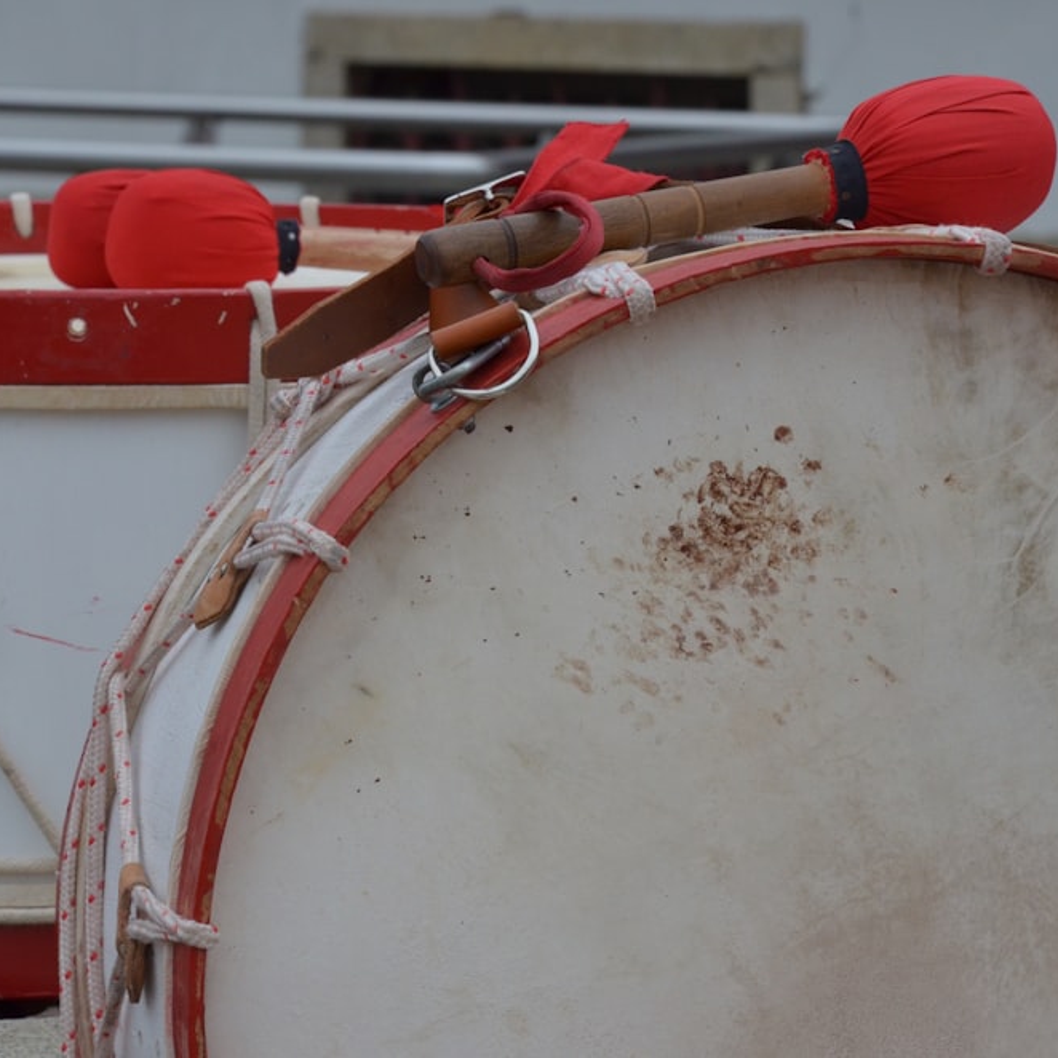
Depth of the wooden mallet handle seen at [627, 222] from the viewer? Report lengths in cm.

Approx. 130.7 cm

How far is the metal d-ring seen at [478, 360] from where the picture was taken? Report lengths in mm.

Approx. 1227 mm

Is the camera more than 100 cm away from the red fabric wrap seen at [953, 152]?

Yes

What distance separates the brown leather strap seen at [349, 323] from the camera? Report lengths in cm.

Approx. 133.5 cm

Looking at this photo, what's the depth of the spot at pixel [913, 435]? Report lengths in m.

Approx. 1.307 m

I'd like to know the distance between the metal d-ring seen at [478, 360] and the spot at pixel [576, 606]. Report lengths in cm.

Approx. 11.7 cm

